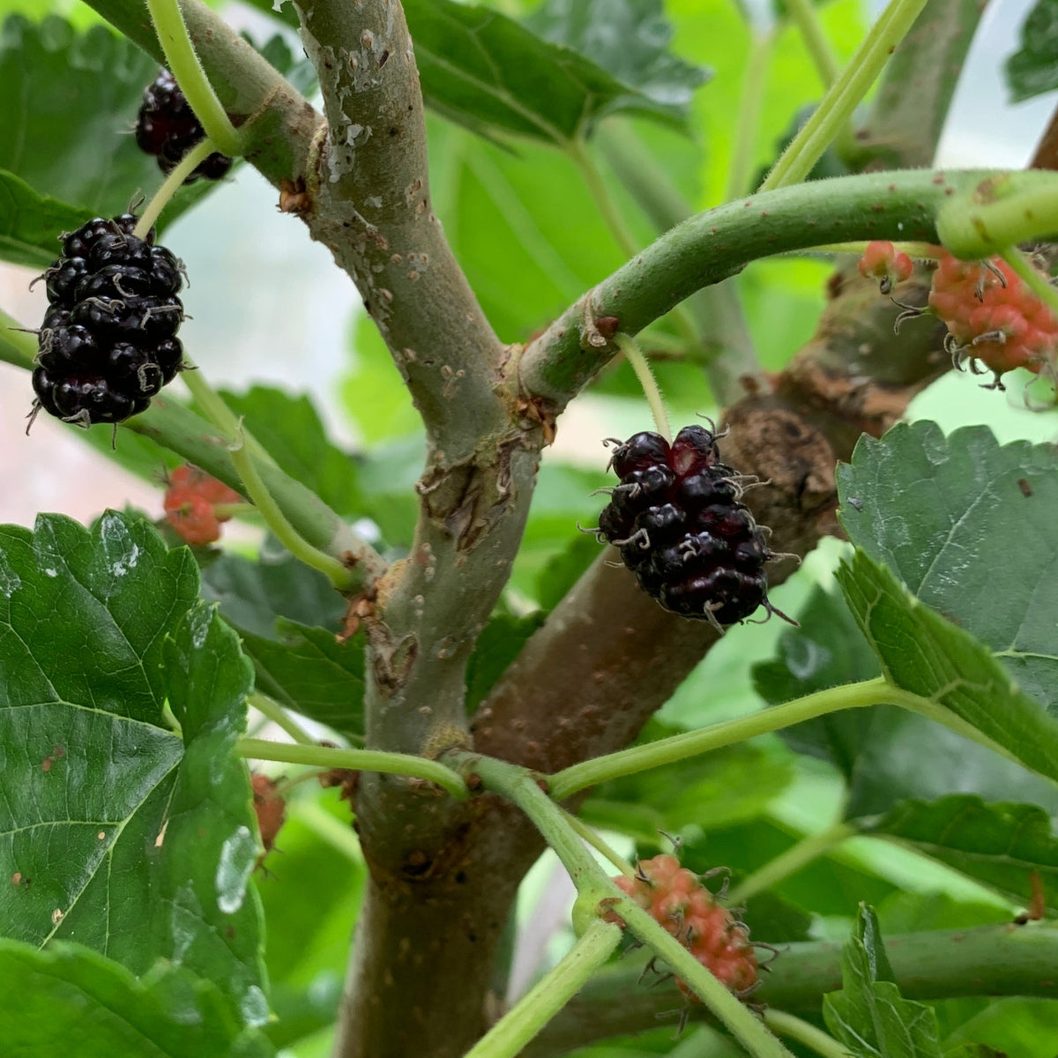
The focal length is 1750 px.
est. length of the ripe black mulberry located at (108, 324)	2cm.
3D dist the green stem located at (719, 736) to the ripe black mulberry located at (108, 324)	8cm.
longest side of the green stem located at (719, 736)	4cm.
length of the unripe red mulberry located at (693, 920)	2cm.
